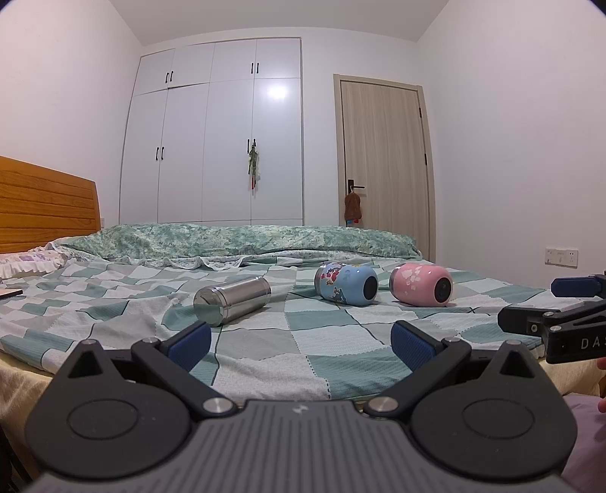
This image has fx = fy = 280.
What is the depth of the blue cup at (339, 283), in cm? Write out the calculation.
True size ≈ 13.1 cm
Endpoints: (314, 281), (377, 287)
Size in pixels = √((377 - 314)² + (287 - 281)²) = 63 px
Distance = focal length × true size / size in pixels = 280 × 13.1 / 63 = 58.2 cm
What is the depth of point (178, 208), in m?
2.288
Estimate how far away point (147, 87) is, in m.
2.190
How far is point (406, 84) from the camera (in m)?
2.340
